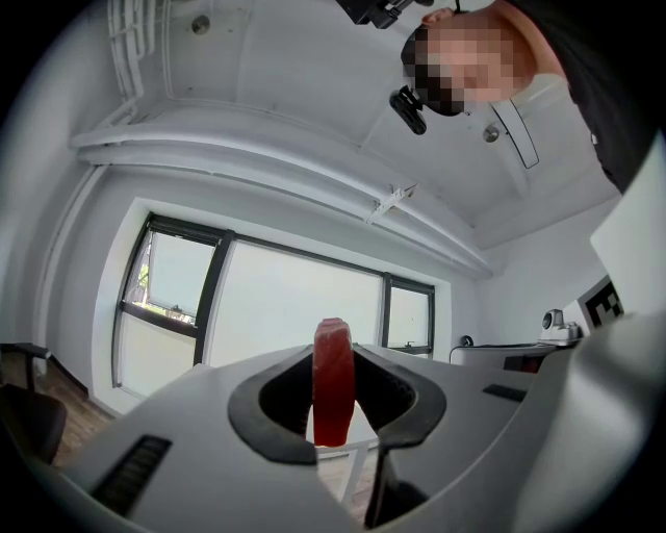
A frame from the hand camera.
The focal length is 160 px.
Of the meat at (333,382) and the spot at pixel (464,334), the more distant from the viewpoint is the spot at pixel (464,334).
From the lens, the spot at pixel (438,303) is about 1.85m away.
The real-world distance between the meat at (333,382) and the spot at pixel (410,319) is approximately 2.02m.
